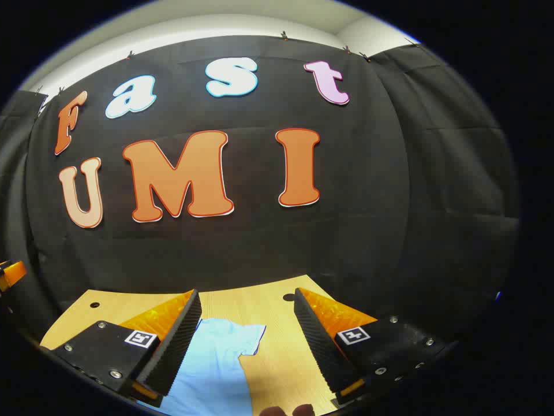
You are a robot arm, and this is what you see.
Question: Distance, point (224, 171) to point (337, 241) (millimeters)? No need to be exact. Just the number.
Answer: 589

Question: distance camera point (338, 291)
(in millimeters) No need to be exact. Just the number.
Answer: 802

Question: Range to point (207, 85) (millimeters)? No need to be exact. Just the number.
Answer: 483

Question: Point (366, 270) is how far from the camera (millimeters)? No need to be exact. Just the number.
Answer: 729

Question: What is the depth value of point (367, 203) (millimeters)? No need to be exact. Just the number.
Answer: 724

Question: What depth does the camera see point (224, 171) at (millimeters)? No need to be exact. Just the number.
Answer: 566

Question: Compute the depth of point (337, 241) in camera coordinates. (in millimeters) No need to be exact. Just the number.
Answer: 800

